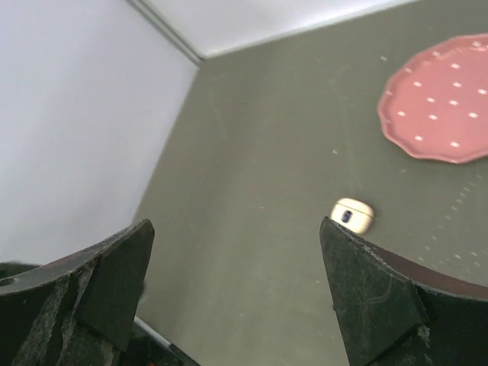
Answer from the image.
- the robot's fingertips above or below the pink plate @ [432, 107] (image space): below
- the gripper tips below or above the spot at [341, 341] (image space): above
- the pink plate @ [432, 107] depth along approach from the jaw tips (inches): 10.7
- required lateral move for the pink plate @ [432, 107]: right
